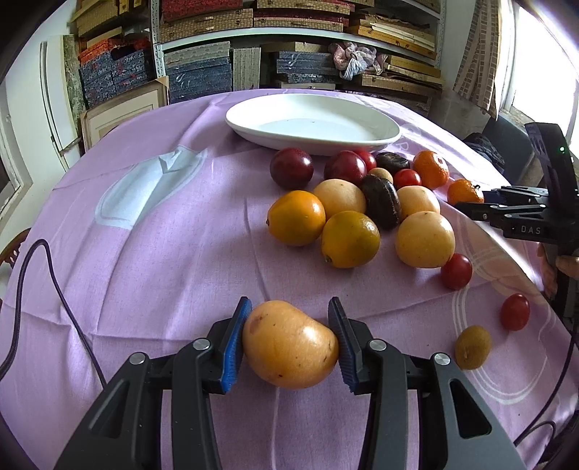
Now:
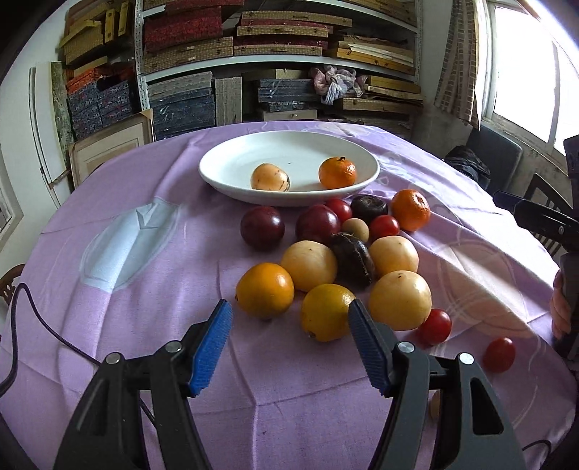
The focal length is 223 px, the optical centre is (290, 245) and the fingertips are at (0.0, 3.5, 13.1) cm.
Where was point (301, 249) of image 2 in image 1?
[333, 184]
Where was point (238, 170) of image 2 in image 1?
[265, 121]
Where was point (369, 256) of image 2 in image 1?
[396, 196]
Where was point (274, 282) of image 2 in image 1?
[307, 206]
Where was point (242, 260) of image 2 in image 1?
[270, 197]
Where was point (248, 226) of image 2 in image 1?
[278, 165]
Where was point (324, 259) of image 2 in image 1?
[354, 194]
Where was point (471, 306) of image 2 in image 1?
[487, 263]
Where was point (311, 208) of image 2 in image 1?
[339, 153]
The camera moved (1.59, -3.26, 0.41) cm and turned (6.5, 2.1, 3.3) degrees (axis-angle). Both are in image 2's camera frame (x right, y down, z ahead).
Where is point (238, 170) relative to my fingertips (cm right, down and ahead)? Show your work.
Same point in image 1: (265, 121)
Lens distortion: too large to triangulate
Estimated depth ≈ 31.7 cm
Right of the camera ≈ -7.9 cm
Down from the camera ≈ -11.4 cm
From the fingertips = (right, down, depth) - fingertips = (-7.9, -11.4, 31.7) - (0.0, 3.5, 13.1) = (-7.9, -14.9, 18.6) cm
If I closed now, would that point be between the fingertips? no
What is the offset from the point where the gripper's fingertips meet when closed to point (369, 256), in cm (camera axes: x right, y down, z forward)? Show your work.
Same point in image 1: (396, 196)
Lens distortion: too large to triangulate
Estimated depth ≈ 15.8 cm
Right of the camera ≈ 5.8 cm
Down from the camera ≈ 0.8 cm
From the fingertips = (right, down, depth) - fingertips = (5.8, 0.8, 15.8) - (0.0, 3.5, 13.1) = (5.8, -2.7, 2.7) cm
If I closed now, would that point be between the fingertips? no
